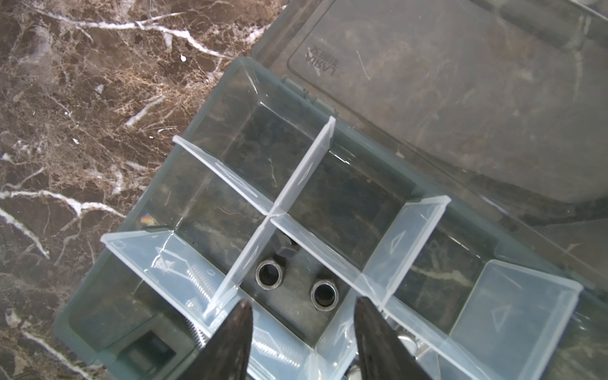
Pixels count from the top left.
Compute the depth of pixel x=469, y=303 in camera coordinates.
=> I'd estimate 15.0 centimetres.
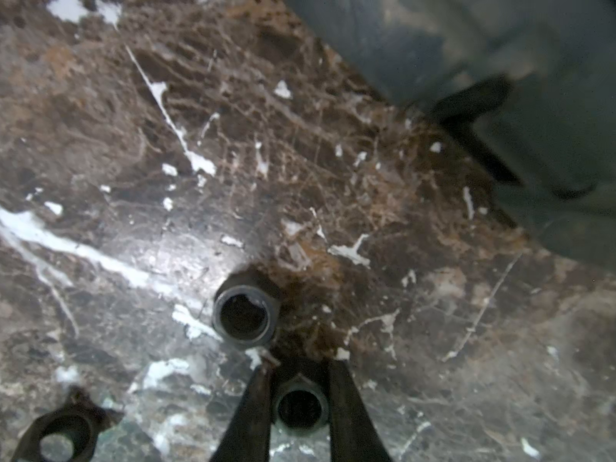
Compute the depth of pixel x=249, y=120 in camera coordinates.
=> I'd estimate 8.2 centimetres.
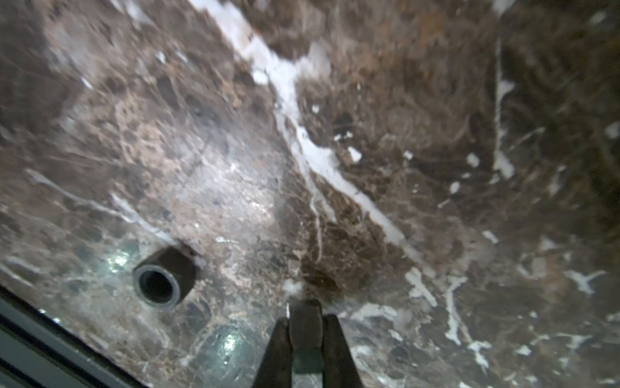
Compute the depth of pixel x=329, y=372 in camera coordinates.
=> I'd estimate 6.8 centimetres.
